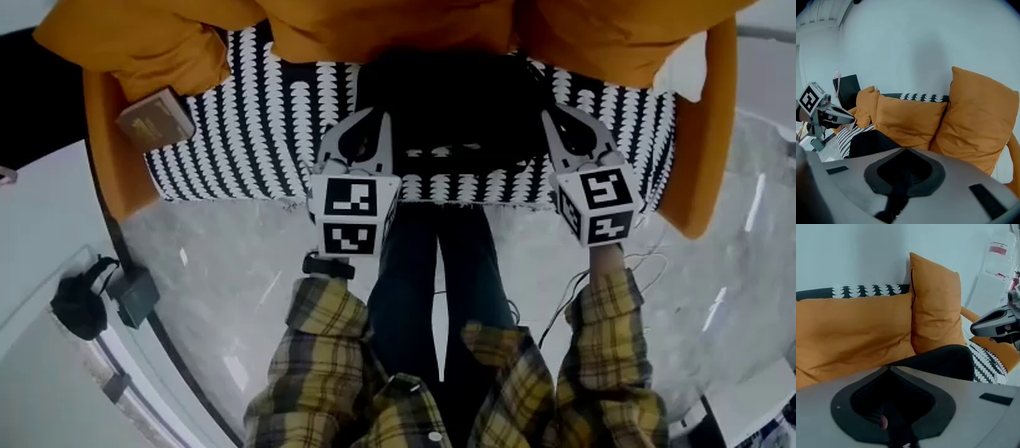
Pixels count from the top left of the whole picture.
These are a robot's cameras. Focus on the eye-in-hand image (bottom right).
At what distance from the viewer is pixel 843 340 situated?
0.26 metres

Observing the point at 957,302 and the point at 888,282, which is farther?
the point at 957,302

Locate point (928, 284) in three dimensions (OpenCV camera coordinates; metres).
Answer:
(0.098, -0.218, 0.410)

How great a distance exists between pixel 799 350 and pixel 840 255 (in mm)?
371

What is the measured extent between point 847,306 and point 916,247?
44.4 centimetres

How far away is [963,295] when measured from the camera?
89.9 centimetres

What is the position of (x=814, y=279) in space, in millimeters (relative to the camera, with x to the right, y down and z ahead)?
(-354, -209, 246)

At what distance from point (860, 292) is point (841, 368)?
0.30 m

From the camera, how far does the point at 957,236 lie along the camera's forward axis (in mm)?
463

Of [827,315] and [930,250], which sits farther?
[930,250]

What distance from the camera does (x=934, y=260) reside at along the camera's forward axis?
49.2 centimetres

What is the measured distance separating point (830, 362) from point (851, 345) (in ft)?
0.29

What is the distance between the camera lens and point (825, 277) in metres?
0.27

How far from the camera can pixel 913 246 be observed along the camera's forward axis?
1.258 feet

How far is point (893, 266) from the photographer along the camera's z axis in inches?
15.86

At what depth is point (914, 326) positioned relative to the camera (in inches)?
18.35

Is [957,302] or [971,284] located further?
[971,284]
